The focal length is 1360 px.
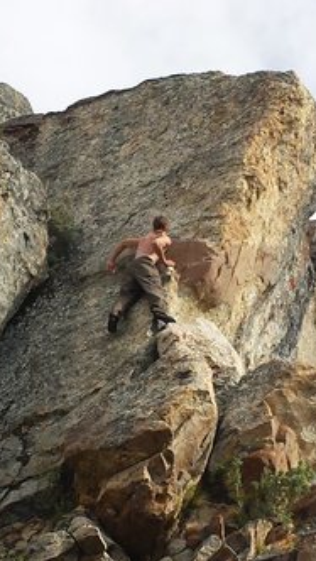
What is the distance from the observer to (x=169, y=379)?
20582mm

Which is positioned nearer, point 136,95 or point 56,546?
point 56,546

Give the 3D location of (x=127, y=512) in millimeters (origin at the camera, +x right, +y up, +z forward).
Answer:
(-421, -3224, 18852)

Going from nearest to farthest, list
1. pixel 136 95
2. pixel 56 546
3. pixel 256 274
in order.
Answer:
pixel 56 546, pixel 256 274, pixel 136 95

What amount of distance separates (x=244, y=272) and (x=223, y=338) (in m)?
2.22

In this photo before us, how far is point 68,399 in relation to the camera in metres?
22.2

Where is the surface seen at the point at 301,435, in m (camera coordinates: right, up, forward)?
(2.31, -2.48, 21.89)

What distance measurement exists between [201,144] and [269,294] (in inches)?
140

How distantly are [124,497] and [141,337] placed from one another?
4271mm

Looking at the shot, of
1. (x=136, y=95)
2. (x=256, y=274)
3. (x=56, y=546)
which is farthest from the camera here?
(x=136, y=95)

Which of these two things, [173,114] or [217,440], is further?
[173,114]

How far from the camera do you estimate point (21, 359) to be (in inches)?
956

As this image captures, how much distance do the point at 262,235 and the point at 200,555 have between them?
1043 centimetres

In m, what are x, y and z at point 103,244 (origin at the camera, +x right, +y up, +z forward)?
(-1.08, 0.72, 27.17)

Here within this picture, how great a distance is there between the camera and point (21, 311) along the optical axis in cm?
2585

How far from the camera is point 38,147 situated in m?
32.8

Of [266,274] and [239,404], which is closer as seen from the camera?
[239,404]

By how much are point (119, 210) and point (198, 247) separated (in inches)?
131

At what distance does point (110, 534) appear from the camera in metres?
18.8

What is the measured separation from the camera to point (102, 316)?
24.4m

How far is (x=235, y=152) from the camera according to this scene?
1105 inches

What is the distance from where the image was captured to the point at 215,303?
25.5 meters

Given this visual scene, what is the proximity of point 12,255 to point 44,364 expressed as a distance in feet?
7.25
